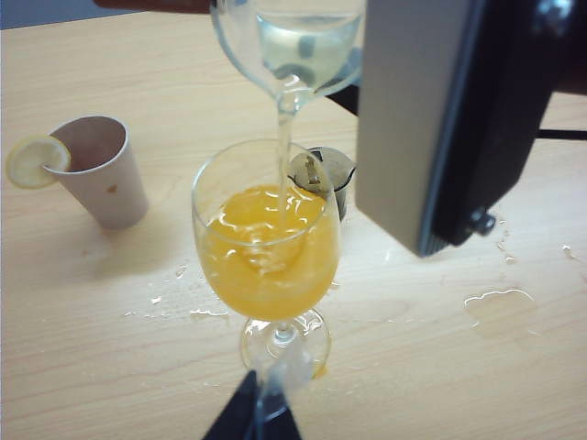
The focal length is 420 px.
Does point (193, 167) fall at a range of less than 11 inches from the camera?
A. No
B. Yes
A
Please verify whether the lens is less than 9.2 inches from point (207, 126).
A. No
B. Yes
A
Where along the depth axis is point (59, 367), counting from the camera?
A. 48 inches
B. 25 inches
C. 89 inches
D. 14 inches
D
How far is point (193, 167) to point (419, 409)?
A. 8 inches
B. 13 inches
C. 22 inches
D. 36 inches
B
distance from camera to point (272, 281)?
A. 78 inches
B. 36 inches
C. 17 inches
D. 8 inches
D
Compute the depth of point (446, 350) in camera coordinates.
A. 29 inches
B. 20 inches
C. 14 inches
C
